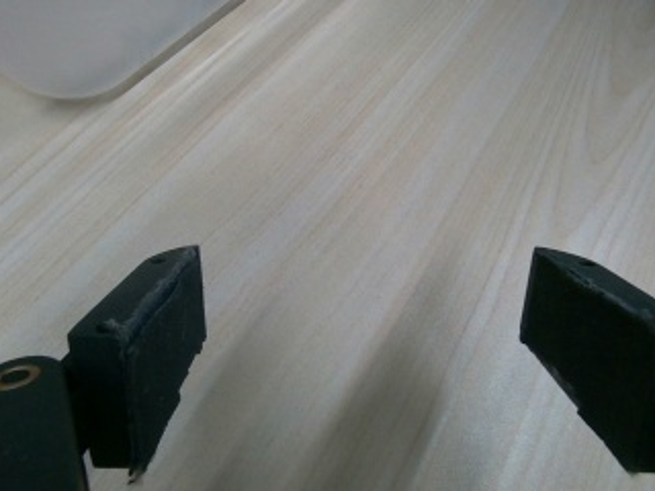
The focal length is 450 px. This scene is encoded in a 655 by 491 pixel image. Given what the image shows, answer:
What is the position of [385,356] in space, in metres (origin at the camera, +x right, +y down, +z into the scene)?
(0.017, 0.032, 0.127)

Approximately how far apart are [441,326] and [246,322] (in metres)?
0.057

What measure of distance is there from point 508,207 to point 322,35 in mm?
101

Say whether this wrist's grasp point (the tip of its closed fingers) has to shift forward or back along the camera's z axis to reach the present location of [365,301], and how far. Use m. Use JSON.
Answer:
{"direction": "forward", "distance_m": 0.020}

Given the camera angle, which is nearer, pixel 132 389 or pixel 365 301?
pixel 132 389

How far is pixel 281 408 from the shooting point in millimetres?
118

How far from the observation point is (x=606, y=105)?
0.184 m

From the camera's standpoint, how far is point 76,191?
0.137m

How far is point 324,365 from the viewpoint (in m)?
0.124

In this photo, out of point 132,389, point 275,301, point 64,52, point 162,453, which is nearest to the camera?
point 132,389

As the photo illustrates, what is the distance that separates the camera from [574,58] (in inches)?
7.64

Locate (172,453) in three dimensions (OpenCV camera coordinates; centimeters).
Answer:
(-3.9, 5.2, 11.0)

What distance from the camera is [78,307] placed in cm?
12.2

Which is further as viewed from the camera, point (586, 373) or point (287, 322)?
point (287, 322)

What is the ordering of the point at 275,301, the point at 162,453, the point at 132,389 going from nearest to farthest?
the point at 132,389
the point at 162,453
the point at 275,301

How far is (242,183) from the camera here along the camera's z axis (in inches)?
5.75

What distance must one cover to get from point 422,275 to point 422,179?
0.036m

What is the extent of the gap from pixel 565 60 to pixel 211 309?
182mm

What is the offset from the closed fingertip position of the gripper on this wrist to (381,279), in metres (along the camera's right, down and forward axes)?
(0.008, 0.003, 0.024)

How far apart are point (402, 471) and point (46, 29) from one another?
7.59 inches

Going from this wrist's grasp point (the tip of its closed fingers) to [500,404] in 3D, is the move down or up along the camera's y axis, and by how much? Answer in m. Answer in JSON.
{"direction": "down", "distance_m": 0.037}

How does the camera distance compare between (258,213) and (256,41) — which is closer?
(258,213)

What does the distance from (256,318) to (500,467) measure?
7.7 cm

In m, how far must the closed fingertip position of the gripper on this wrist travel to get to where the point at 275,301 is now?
0.031

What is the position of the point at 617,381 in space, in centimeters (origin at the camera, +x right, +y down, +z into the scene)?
(4.7, 2.2, 7.2)

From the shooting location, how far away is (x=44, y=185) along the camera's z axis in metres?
0.137

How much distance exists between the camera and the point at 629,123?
0.181 meters
